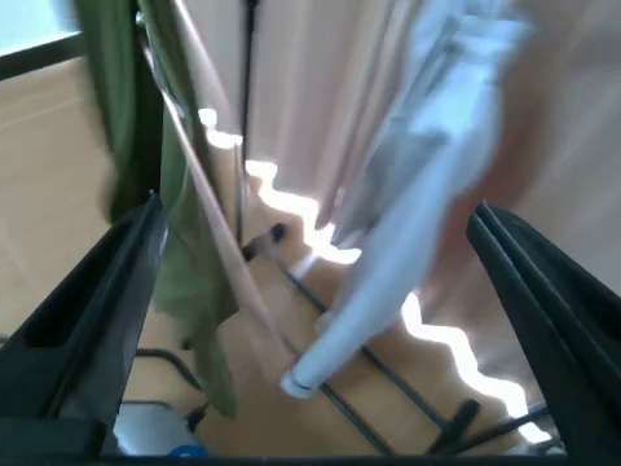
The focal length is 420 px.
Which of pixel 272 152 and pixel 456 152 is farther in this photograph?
pixel 272 152

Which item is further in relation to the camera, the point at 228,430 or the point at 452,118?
the point at 228,430

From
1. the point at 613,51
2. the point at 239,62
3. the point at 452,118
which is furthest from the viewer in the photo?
the point at 239,62

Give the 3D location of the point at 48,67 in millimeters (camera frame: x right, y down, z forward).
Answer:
(-1047, -660, 1615)

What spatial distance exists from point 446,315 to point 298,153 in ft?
1.97

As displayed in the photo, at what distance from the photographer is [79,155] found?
1.40 m

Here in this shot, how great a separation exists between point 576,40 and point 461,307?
2.178 ft

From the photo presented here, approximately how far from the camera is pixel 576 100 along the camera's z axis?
0.59 meters

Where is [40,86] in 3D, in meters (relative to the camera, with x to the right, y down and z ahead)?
(-1.046, -0.570, 1.564)

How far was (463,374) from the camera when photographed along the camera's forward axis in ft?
3.73

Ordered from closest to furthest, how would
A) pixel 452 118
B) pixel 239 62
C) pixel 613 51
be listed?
pixel 452 118, pixel 613 51, pixel 239 62

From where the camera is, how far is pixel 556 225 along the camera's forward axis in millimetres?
736

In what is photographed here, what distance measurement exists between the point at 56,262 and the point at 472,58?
1229mm

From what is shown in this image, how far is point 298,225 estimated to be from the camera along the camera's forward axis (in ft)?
4.41

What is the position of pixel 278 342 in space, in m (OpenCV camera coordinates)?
(-0.086, 0.295, 1.127)

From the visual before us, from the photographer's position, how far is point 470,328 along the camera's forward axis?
1084 millimetres

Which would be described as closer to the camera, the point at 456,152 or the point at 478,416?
the point at 456,152

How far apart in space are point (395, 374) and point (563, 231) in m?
0.57

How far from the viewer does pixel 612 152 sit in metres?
0.60

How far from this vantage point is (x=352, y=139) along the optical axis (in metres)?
1.01

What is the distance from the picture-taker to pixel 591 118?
59.3cm

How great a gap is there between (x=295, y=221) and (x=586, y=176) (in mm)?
839

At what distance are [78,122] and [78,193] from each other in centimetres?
33.8
